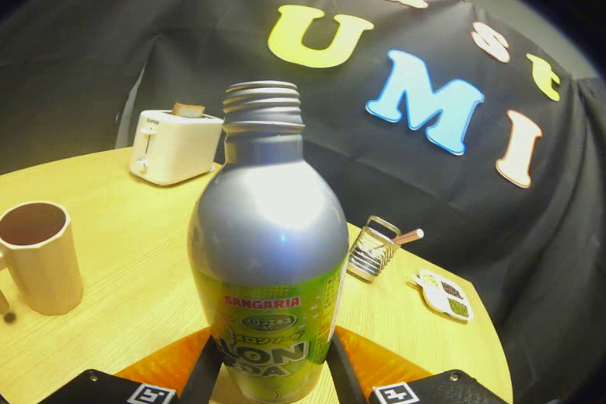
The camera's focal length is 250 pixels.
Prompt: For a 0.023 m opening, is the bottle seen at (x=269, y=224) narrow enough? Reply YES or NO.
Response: NO.

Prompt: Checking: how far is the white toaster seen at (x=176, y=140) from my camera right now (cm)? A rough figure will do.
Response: ~48 cm.

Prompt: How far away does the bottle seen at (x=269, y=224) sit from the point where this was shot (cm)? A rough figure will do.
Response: ~8 cm.

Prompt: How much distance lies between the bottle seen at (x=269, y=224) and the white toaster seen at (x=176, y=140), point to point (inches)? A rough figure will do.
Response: ~20 in.

